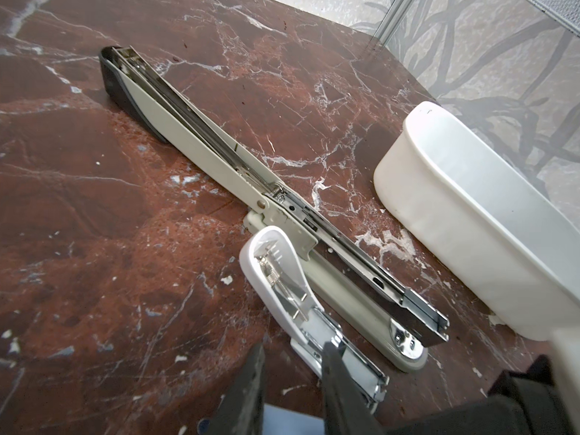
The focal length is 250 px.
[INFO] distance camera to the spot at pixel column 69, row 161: 14.2 centimetres
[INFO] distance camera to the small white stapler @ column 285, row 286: 13.4 centimetres
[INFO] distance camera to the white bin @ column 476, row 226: 19.5 centimetres
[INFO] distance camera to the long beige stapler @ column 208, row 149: 15.5 centimetres
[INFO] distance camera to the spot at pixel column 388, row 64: 55.4 centimetres
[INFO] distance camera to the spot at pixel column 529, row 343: 23.7 centimetres
